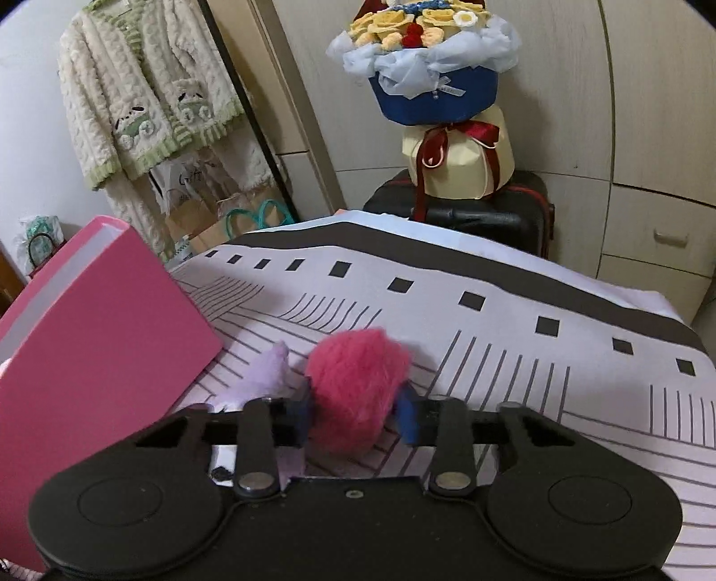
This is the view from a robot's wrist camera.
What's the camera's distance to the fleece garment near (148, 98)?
About 655 millimeters.
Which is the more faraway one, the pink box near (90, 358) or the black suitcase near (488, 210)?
The black suitcase.
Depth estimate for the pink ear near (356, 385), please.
About 126 millimeters.
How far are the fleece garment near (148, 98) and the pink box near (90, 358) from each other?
About 899 millimeters.
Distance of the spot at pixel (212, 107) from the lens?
About 810 millimeters.
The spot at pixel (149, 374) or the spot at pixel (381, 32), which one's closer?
The spot at pixel (149, 374).
